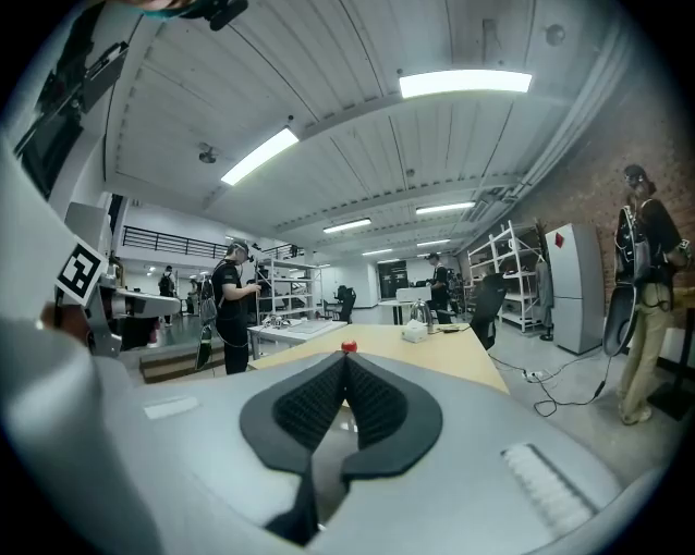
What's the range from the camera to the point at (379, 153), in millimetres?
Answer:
Around 1910 mm.
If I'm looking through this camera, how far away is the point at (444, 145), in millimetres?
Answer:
1649 mm.
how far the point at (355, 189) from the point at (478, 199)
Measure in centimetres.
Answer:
Around 271.7 cm, point to point.
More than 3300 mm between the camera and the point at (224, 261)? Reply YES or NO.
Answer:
NO
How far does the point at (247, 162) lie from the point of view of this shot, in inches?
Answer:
Approximately 54.3 in.
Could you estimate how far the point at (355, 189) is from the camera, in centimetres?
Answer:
I'd say 276.8 cm.
